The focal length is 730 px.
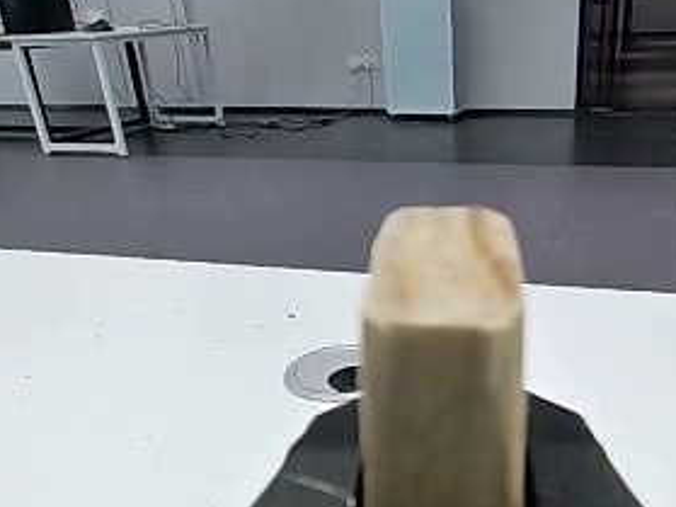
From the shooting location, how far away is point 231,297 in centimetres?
45.0

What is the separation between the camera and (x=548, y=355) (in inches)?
13.21

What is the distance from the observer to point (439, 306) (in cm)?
5.9

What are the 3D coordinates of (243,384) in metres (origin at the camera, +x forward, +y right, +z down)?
(0.344, -0.043, 0.061)

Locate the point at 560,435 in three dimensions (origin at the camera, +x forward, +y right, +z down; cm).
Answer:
(7.2, 2.3, 1.9)

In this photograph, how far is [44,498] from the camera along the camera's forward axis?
0.910 feet

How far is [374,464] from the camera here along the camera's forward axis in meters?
0.059

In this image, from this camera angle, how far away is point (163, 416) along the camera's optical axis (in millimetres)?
325

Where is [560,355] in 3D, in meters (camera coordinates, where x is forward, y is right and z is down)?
(0.335, 0.105, 0.047)

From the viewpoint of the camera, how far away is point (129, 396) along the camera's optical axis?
0.346 meters

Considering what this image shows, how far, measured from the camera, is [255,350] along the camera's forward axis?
0.377m

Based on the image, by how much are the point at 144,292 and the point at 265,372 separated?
0.149 meters

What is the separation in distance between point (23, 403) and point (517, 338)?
33.6cm

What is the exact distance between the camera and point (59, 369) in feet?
1.242
